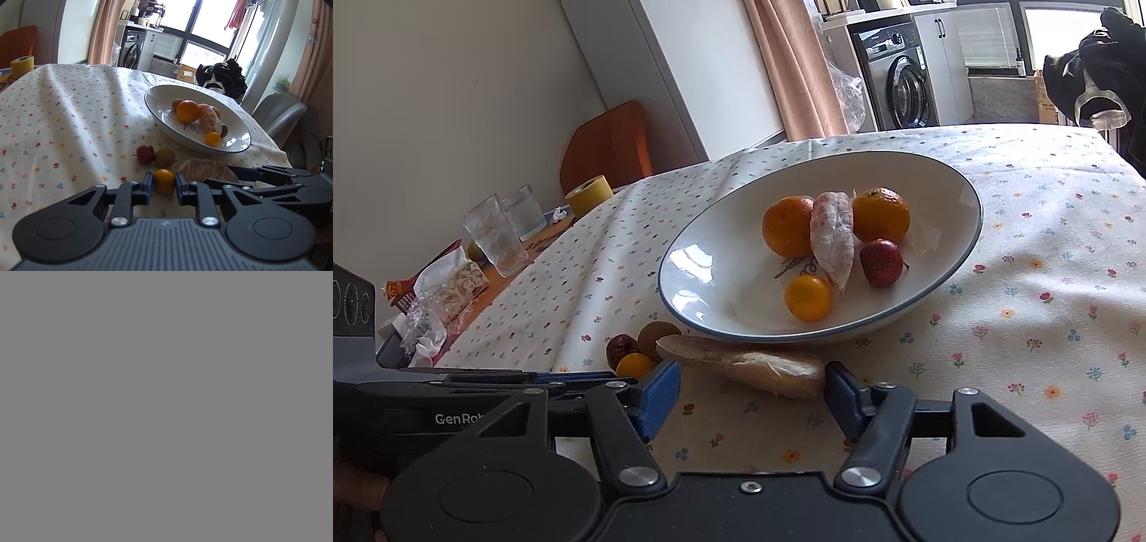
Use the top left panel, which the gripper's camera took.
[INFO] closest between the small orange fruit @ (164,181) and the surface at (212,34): the small orange fruit @ (164,181)
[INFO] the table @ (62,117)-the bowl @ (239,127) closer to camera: the table
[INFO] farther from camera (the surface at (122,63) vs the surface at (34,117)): the surface at (122,63)
